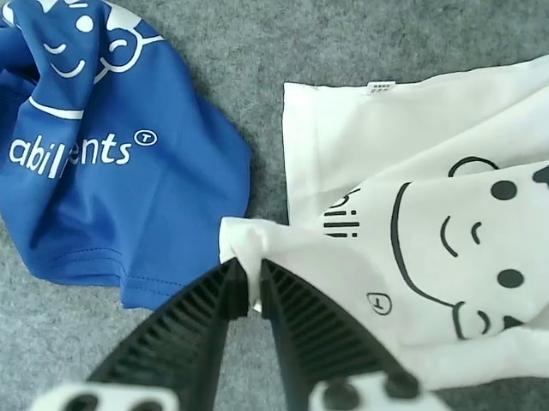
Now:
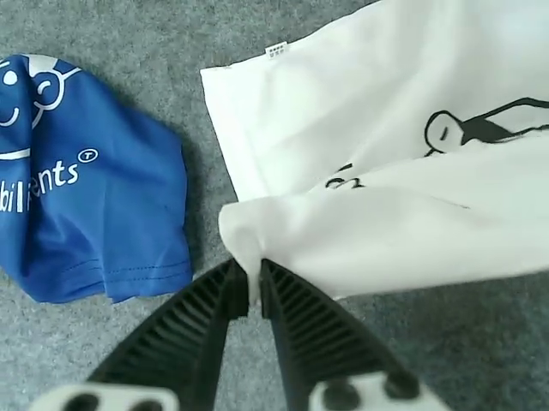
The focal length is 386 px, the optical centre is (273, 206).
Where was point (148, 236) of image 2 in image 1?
[189, 250]
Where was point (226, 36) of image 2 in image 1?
[332, 55]
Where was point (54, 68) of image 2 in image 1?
[135, 28]
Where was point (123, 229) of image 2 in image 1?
[163, 233]
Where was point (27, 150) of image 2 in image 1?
[81, 112]
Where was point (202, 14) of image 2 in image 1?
[313, 24]
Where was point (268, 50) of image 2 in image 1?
[371, 84]
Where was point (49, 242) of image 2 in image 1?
[69, 217]
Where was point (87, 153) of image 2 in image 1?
[146, 135]
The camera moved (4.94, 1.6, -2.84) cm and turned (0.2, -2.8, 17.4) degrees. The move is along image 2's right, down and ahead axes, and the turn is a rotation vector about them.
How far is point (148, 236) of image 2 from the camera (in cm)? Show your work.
Match in image 1: (189, 250)
Lens distortion: small
Corrected for the turn = (189, 250) rotated by (-0.2, 2.8, -17.4) degrees = (225, 271)
Parallax in x = 225 − 148 = 77 px
Pixels from centre = 225 − 273 = -48 px
Depth = (focal length × move right − pixels from centre × move ahead) ÷ parallax = (386 × 4.94 − (-48) × (-2.84)) ÷ 77 = (1906.84 − 136.32) ÷ 77 = 1770.52 ÷ 77 = 23.0 cm
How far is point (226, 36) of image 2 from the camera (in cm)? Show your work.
Match in image 1: (332, 55)
Lens distortion: small
Corrected for the turn = (332, 55) rotated by (-0.2, 2.8, -17.4) degrees = (303, 42)
Parallax in x = 303 − 226 = 77 px
Pixels from centre = 303 − 273 = 30 px
Depth = (focal length × move right − pixels from centre × move ahead) ÷ parallax = (386 × 4.94 − 30 × (-2.84)) ÷ 77 = (1906.84 − (-85.2)) ÷ 77 = 1992.04 ÷ 77 = 25.9 cm
